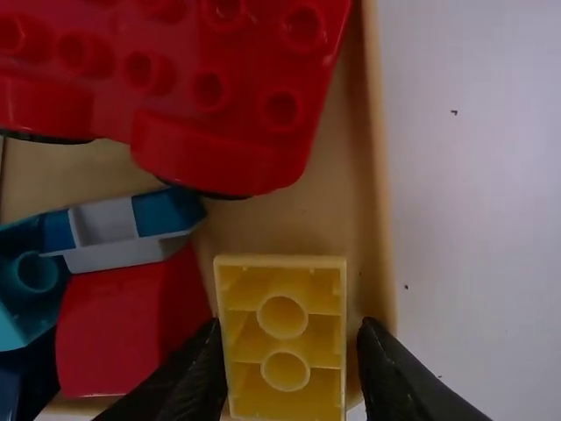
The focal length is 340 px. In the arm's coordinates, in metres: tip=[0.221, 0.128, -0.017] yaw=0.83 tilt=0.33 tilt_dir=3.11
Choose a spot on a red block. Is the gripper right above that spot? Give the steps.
Red block: pixel (110, 325)
Where the gripper would land: (289, 338)
Gap right in the picture ≈ -0.044 m
Gap up in the picture ≈ 0.007 m
Picture right, in the arm's axes = (cos(yaw), sin(yaw)) = (cos(0.83), sin(0.83)) = (0.675, 0.738)
Picture up, in the arm's axes = (-sin(yaw), cos(yaw)) = (-0.738, 0.675)
Move = gap right × picture right + gap up × picture up = -0.044 × (0.675, 0.738) + 0.007 × (-0.738, 0.675) = (-0.035, -0.028) m
New position = tip + move = (0.221, 0.128) + (-0.035, -0.028) = (0.186, 0.100) m
Distance to move = √((-0.035)² + (-0.028)²) = 0.045 m
Lined up (within 0.02 m)? 0.045 ≥ 0.02, so no
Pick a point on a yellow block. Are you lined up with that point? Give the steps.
Yellow block: pixel (326, 329)
Where the gripper would land: (289, 338)
Gap right in the picture ≈ 0.011 m
Gap up in the picture ≈ 0.006 m
Picture right, in the arm's axes = (cos(yaw), sin(yaw)) = (cos(0.83), sin(0.83)) = (0.675, 0.738)
Picture up, in the arm's axes = (-sin(yaw), cos(yaw)) = (-0.738, 0.675)
Move = gap right × picture right + gap up × picture up = 0.011 × (0.675, 0.738) + 0.006 × (-0.738, 0.675) = (0.003, 0.012) m
New position = tip + move = (0.221, 0.128) + (0.003, 0.012) = (0.224, 0.140) m
Distance to move = √(0.003² + 0.012²) = 0.012 m
Lined up (within 0.02 m)? 0.012 < 0.02, so yes
